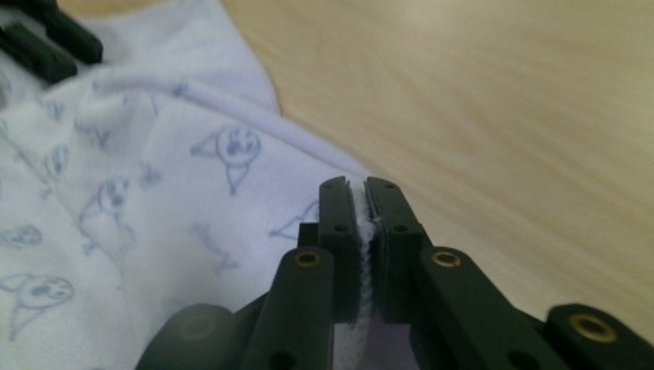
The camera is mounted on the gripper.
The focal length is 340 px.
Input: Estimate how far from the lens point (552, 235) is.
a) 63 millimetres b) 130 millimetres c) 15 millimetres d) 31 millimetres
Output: b
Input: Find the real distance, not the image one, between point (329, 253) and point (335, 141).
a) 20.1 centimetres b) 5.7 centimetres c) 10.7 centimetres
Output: c
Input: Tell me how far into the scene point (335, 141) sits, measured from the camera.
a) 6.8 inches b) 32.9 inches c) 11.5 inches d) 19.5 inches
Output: a
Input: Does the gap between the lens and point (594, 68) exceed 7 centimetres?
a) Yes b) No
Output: a
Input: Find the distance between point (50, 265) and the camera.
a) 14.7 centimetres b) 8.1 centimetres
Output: a
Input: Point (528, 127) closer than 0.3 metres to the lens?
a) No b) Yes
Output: b
